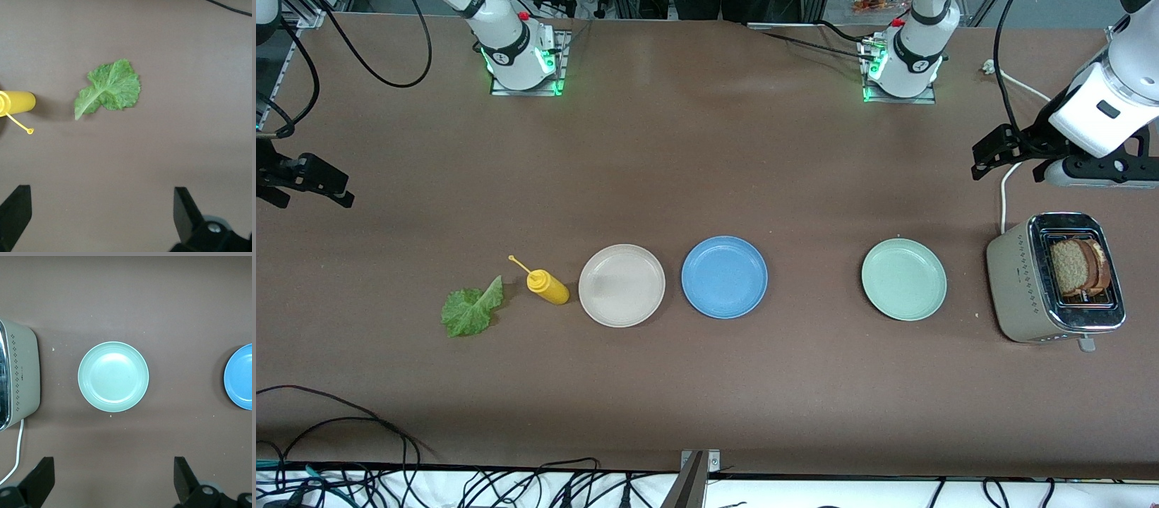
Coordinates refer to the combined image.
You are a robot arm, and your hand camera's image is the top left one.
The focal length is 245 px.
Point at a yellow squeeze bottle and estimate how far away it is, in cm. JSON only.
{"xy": [12, 103], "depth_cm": 45.1}
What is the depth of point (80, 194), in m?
0.591
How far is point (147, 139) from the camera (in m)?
0.583
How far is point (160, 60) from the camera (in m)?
0.572
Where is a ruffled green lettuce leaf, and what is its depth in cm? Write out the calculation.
Location: (108, 87)
Edge pixels: (78, 94), (139, 80)
Apparent size = sqrt((139 - 78)^2 + (94 - 80)^2) = 63 px
Actual size: about 14.5 cm
Depth = focal length * actual size / apparent size = 245 * 14.5 / 63 = 56.4 cm
